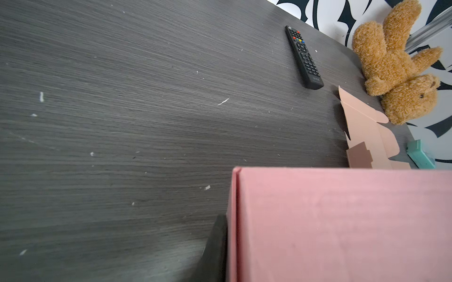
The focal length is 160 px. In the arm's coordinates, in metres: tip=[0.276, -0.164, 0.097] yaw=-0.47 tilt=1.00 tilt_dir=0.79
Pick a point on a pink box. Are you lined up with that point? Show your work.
Pink box: pixel (365, 207)
Going straight down, the gripper lands at: (195, 223)
Gap right in the picture ~ 0.028 m
Gap up in the picture ~ 0.006 m
Picture right, in the arm's axes = (cos(yaw), sin(yaw)) = (cos(-0.47), sin(-0.47)) = (0.892, -0.453)
Picture up, in the arm's axes = (-sin(yaw), cos(yaw)) = (0.453, 0.892)
Move = gap right * picture right + gap up * picture up = 0.028 * (0.892, -0.453) + 0.006 * (0.453, 0.892) = (0.028, -0.007) m
New position = tip + move = (0.276, -0.164) + (0.028, -0.007) = (0.304, -0.171) m
Distance to move = sqrt(0.028**2 + (-0.007)**2) = 0.029 m
Lined up (within 0.02 m)? 0.029 >= 0.02, so no
